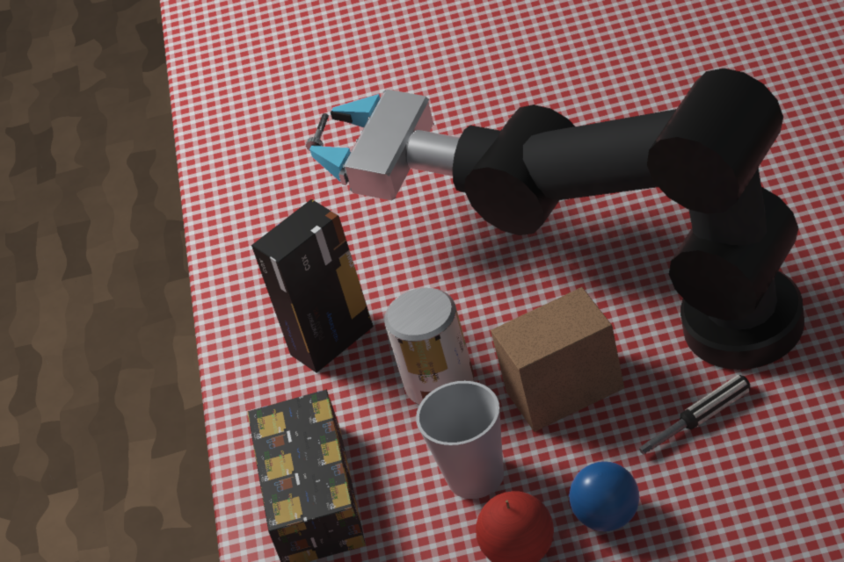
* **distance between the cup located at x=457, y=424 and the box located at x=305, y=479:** 0.16 m
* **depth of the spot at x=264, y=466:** 2.05 m
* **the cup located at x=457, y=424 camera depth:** 2.06 m
